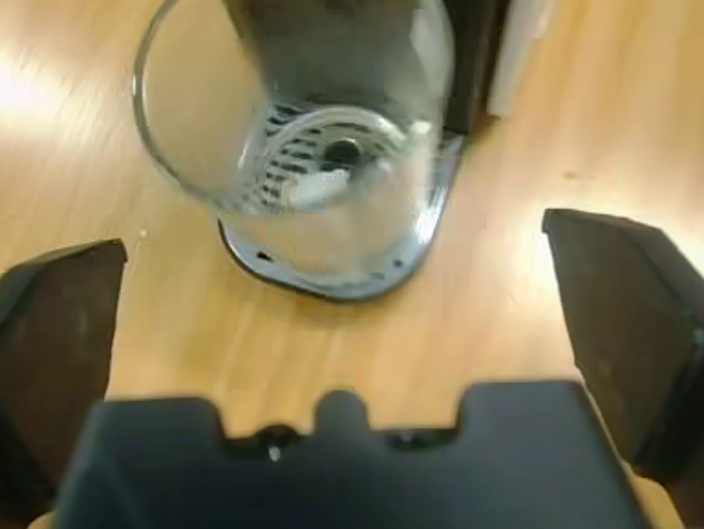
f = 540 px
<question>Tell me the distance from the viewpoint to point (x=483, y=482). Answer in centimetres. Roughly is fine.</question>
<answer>5 centimetres.</answer>
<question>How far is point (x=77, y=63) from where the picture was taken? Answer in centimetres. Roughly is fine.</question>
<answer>27 centimetres.</answer>
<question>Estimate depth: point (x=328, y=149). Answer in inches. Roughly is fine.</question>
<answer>8 inches.</answer>
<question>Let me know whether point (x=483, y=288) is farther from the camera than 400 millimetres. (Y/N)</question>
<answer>N.</answer>
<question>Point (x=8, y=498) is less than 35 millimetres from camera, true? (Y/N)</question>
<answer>N.</answer>
